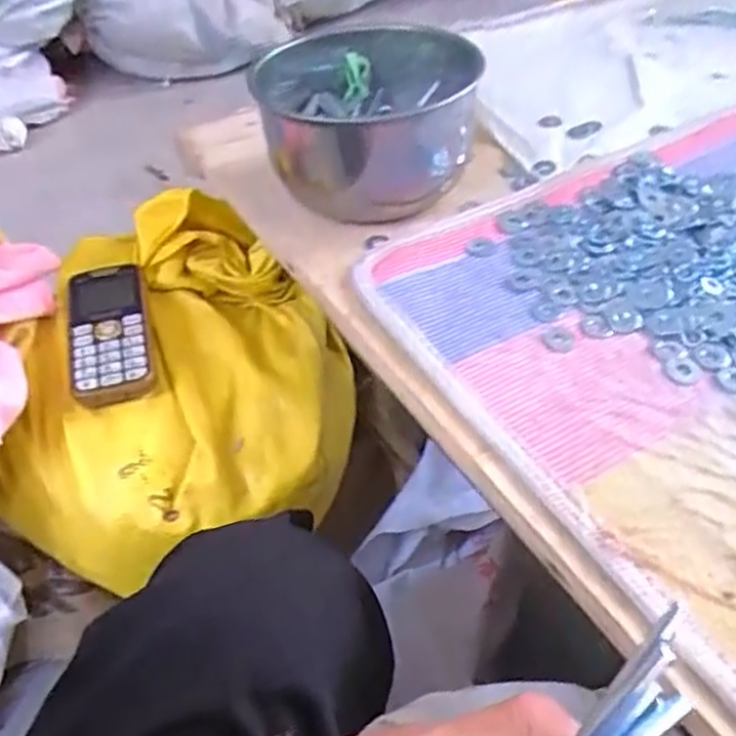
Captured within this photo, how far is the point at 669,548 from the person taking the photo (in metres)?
0.325

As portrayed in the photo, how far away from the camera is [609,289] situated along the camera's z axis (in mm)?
456

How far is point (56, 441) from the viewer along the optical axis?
0.483m

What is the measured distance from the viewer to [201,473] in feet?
1.576

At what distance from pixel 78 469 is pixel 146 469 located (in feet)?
0.144

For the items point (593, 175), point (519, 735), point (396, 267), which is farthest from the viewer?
point (593, 175)

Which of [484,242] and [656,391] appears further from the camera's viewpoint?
[484,242]

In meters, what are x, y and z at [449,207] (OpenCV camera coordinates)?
(0.062, -0.121, 0.545)

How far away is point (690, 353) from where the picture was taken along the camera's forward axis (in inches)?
16.45

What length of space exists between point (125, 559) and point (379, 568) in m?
0.207

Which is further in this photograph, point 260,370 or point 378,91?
point 378,91

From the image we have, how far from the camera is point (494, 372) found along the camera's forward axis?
1.348ft

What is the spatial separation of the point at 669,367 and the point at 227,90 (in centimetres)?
191.2

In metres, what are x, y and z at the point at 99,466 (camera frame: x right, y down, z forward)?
(-0.177, 0.065, 0.475)

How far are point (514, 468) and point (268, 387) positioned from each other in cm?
21.7

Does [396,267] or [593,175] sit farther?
[593,175]

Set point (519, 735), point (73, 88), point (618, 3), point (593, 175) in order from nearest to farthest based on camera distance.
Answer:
1. point (519, 735)
2. point (593, 175)
3. point (618, 3)
4. point (73, 88)

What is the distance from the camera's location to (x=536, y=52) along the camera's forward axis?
768 mm

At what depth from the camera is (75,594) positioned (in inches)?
20.85

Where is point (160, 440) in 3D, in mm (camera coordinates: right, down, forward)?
(-140, 49, 486)

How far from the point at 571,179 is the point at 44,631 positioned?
0.527 metres

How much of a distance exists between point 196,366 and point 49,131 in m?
1.407

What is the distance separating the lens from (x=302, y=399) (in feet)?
1.729
